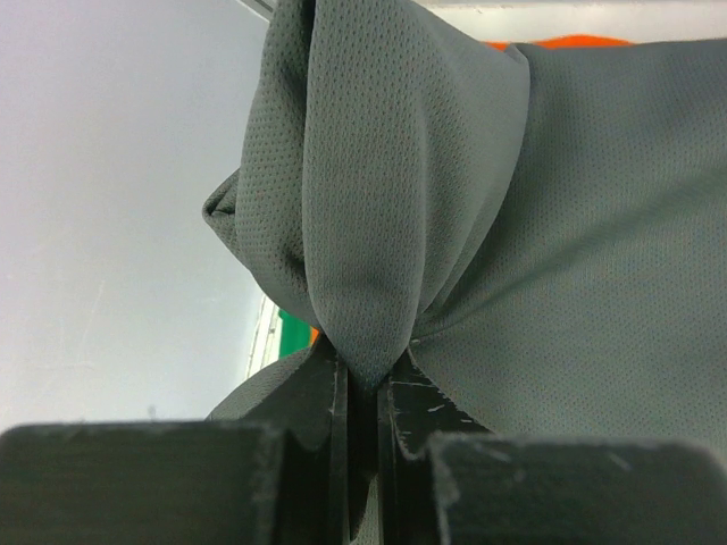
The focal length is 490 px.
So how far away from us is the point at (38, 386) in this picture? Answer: 24.9 centimeters, roughly.
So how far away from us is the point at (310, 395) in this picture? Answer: 8.9 centimeters, roughly.
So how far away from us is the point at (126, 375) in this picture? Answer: 29.4 centimeters, roughly.
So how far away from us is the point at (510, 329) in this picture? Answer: 15.0 centimeters, roughly.
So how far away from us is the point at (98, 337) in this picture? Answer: 27.1 centimeters, roughly.
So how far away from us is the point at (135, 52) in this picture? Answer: 24.5 centimeters, roughly.
